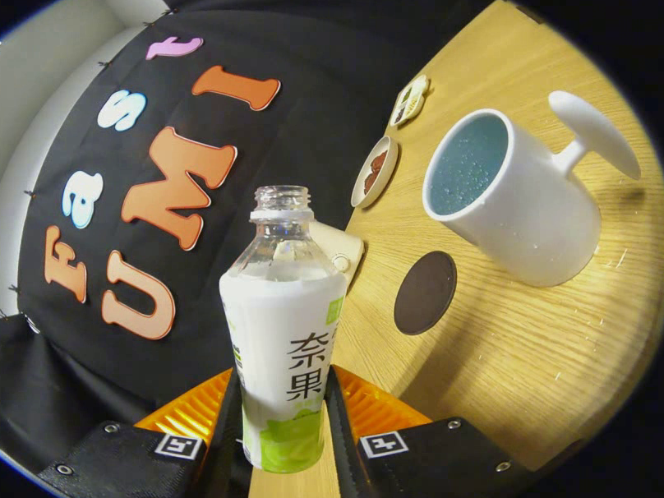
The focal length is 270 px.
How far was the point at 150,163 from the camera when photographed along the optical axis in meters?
0.657

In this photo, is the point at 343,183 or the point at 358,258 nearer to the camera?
the point at 358,258

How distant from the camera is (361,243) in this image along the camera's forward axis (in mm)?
413

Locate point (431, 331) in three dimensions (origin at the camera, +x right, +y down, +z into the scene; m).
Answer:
(0.076, 0.069, 0.184)

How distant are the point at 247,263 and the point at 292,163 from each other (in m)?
0.673

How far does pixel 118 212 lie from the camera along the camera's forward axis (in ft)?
2.141

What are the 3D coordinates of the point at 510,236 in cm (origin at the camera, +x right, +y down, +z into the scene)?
(7.0, -0.6, 8.8)

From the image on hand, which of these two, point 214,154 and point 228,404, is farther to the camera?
point 214,154

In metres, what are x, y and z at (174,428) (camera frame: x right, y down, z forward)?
(-0.055, 0.078, 0.066)

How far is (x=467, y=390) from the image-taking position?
0.393ft

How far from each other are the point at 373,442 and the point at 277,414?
59mm

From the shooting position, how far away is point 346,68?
2.387 feet

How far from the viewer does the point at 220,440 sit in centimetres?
6.5

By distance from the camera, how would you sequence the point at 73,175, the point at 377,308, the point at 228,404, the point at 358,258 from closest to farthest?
the point at 228,404 → the point at 377,308 → the point at 358,258 → the point at 73,175

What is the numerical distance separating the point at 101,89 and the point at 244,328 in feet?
4.620

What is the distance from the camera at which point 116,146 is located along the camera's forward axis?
645 mm

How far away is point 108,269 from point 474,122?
970 mm

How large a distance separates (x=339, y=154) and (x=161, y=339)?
2.787ft

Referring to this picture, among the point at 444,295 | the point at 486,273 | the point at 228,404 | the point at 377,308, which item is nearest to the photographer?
the point at 228,404

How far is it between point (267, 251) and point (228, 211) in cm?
65.3

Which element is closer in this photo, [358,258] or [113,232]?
[358,258]

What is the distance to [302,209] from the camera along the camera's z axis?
0.355 ft

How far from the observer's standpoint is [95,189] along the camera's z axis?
64.3 centimetres
